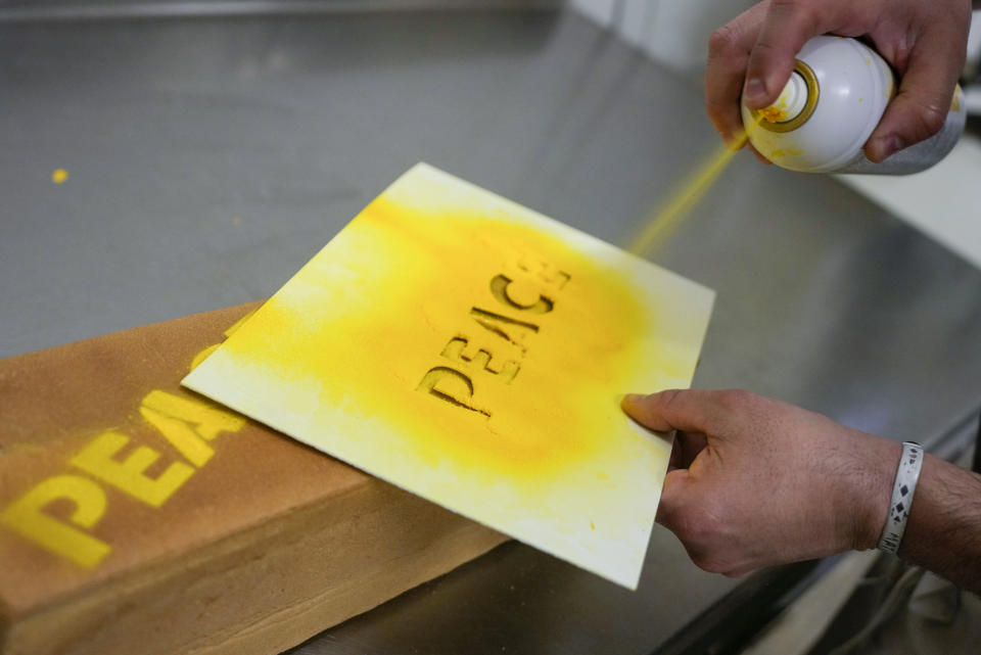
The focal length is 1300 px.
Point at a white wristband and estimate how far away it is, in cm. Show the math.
Pixel: (901, 497)
Edge pixels: (888, 552), (915, 442)
Size in pixels = √((915 − 888)² + (552 − 442)²) = 113 px
Actual size ≈ 6.0 cm
Depth = focal length × actual size ÷ size in pixels = 1300 × 6.0 ÷ 113 = 69.0 cm
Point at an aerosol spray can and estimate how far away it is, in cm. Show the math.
Pixel: (840, 113)
Edge pixels: (742, 105), (963, 126)
Size in pixels = √((963 − 742)² + (126 − 105)²) = 222 px
Actual size ≈ 12.1 cm
Depth = focal length × actual size ÷ size in pixels = 1300 × 12.1 ÷ 222 = 70.9 cm
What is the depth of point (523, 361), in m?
0.687
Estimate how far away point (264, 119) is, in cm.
92.4
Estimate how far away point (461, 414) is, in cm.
64.4
